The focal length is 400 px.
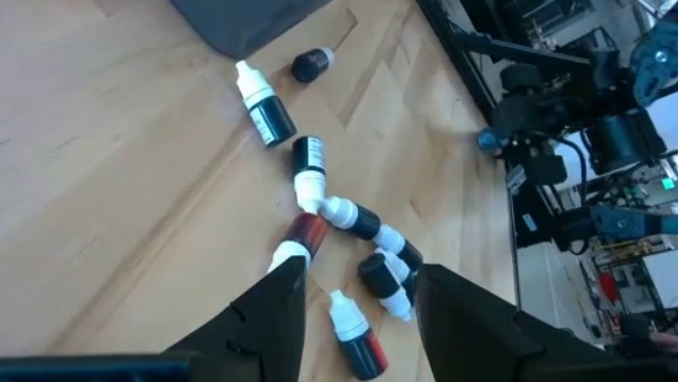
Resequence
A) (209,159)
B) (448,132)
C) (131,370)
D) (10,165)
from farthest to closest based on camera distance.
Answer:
(448,132) → (209,159) → (10,165) → (131,370)

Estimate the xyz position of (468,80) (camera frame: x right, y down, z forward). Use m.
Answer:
(0.208, -0.177, 0.654)

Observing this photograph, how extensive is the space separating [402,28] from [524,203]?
442 mm

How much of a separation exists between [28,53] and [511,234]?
0.556 m

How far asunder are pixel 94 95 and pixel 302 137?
4.20 inches

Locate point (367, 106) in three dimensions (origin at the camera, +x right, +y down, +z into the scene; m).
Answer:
(0.024, -0.070, 0.338)

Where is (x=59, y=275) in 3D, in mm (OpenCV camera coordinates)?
(-86, 26, 118)

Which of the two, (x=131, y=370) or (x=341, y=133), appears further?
(x=341, y=133)

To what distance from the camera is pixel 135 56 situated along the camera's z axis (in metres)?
0.170

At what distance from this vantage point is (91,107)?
5.76 inches

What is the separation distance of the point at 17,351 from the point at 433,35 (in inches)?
24.50

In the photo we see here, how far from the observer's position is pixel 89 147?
0.140 meters

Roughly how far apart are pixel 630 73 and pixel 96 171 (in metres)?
0.556

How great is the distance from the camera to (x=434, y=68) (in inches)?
21.46

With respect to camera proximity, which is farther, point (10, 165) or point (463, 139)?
point (463, 139)

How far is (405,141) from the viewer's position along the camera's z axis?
1.241 feet

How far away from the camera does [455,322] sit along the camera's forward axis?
8.0 centimetres

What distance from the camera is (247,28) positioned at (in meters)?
0.200

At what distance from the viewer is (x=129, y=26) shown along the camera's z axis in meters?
0.174

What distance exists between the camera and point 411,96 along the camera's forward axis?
434 millimetres

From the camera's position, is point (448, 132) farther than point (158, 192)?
Yes

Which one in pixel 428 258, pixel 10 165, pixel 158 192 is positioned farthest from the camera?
pixel 428 258

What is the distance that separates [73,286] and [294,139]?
0.145 metres
